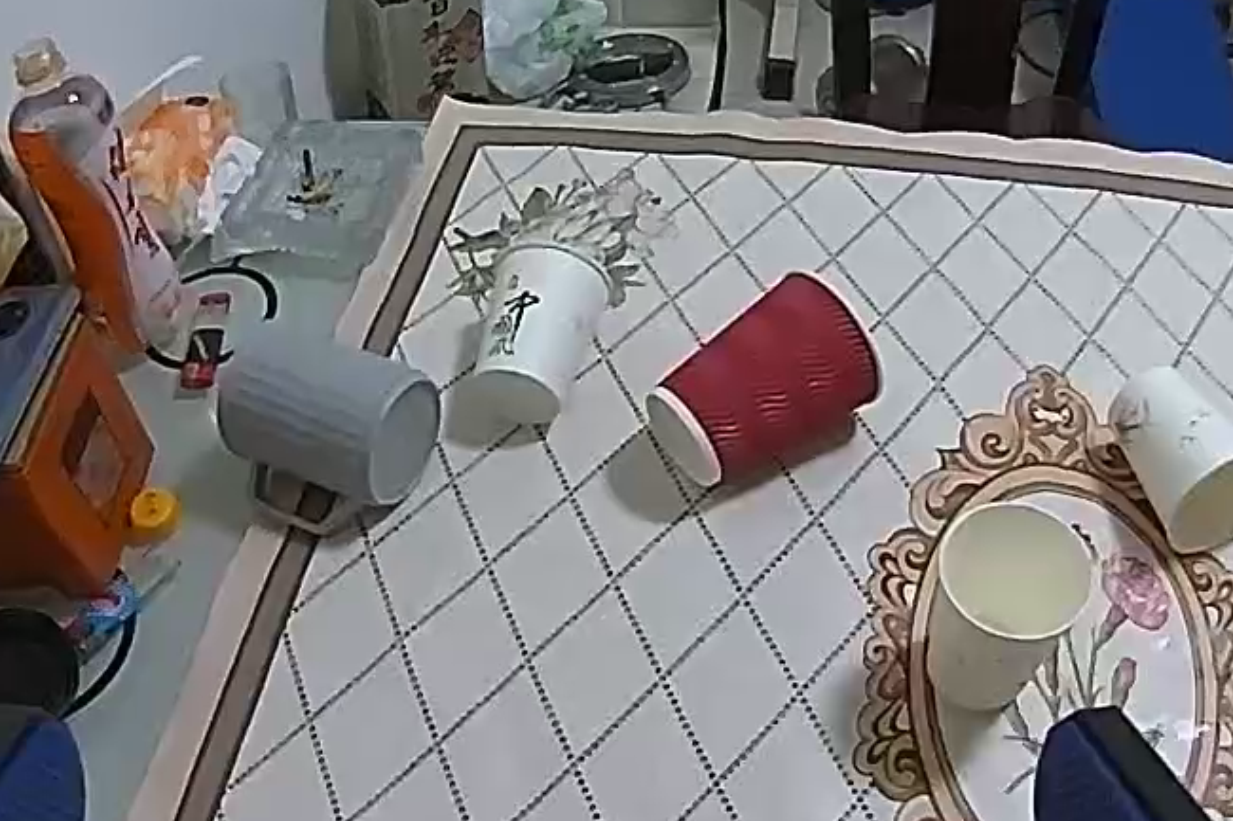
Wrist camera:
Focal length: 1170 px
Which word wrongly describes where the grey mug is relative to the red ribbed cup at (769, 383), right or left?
Right.
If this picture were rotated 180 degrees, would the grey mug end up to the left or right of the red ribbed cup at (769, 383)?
Right.
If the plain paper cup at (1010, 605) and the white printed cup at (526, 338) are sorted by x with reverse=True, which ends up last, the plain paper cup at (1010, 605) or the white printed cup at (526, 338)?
The white printed cup.
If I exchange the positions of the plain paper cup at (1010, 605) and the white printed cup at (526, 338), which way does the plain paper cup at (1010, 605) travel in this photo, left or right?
Left.
